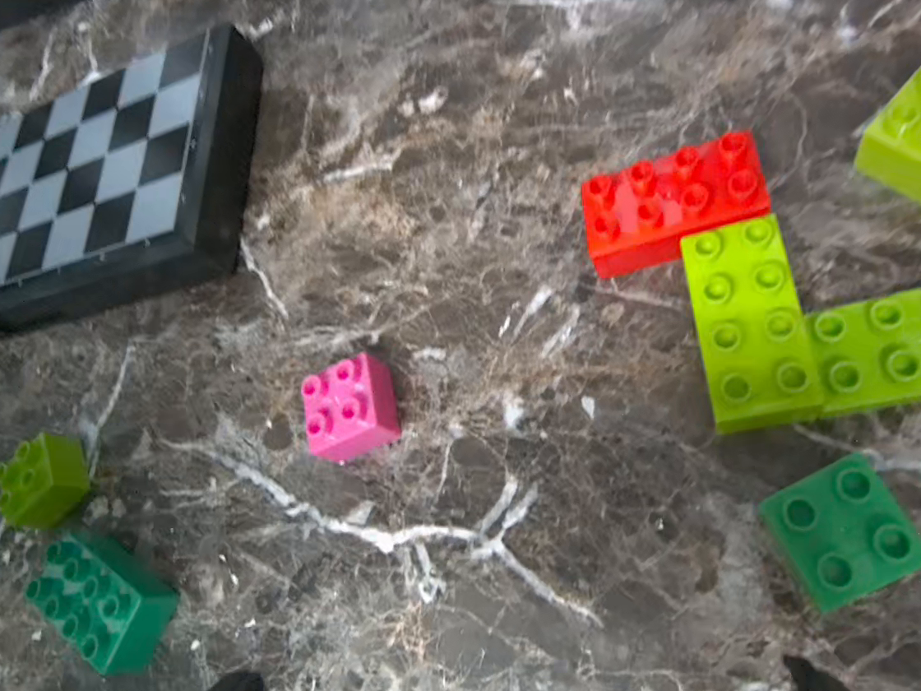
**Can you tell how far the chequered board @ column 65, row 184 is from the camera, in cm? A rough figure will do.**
About 32 centimetres.

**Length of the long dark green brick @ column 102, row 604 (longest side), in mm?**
About 66 millimetres.

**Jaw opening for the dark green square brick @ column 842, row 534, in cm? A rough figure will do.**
About 3 centimetres.

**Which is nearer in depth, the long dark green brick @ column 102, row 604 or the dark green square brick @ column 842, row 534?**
The dark green square brick.

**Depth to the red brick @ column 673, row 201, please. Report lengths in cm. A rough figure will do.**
About 20 centimetres.

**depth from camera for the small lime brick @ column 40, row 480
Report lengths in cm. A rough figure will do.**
About 27 centimetres.

